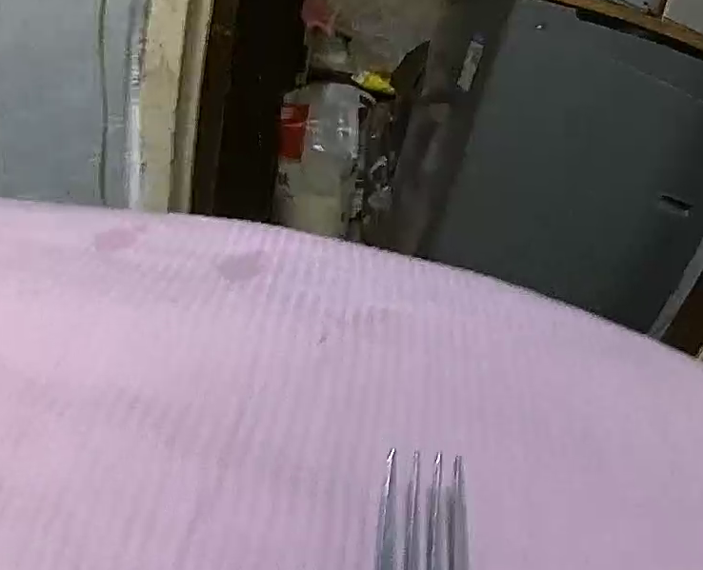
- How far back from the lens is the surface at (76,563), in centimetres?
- About 10.8 cm from the camera.
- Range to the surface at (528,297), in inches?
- It's roughly 8.9 in from the lens.
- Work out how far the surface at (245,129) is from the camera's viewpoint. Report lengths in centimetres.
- Roughly 130.5 cm from the viewpoint.
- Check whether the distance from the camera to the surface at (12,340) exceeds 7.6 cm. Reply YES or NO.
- YES.
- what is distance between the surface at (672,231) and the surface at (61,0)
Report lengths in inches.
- Estimated: 37.9 in.
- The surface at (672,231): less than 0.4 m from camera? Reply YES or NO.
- NO.
